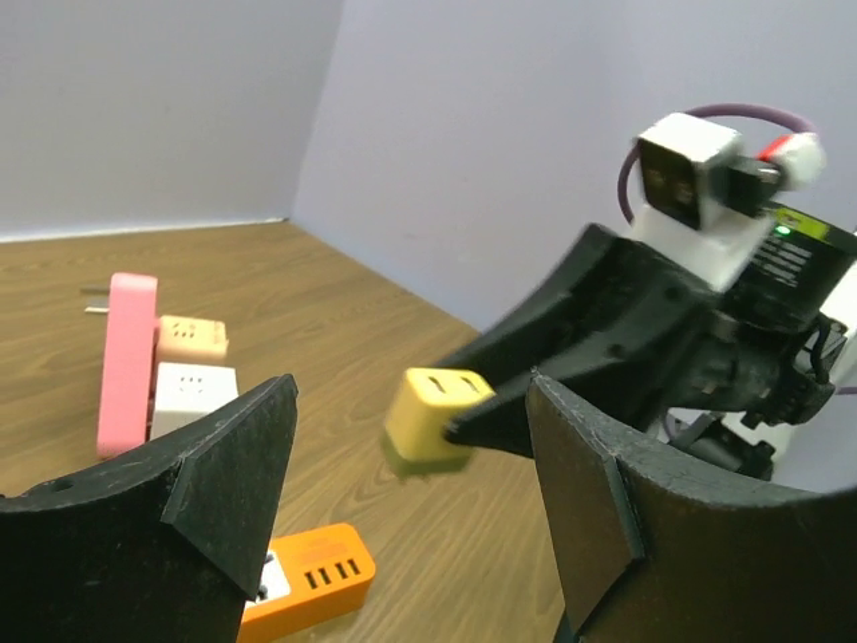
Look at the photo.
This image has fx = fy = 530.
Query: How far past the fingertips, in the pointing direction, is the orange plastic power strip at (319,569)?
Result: 0.4 in
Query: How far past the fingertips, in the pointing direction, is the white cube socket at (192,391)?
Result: 5.2 in
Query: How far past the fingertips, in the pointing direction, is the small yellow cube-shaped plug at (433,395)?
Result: 1.5 in
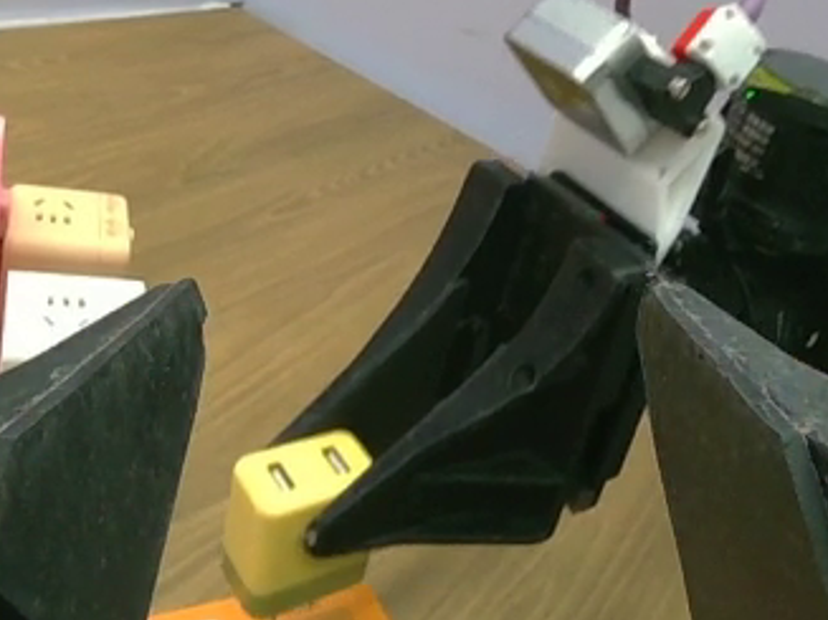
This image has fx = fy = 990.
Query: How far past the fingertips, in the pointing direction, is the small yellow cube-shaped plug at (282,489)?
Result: 1.3 in
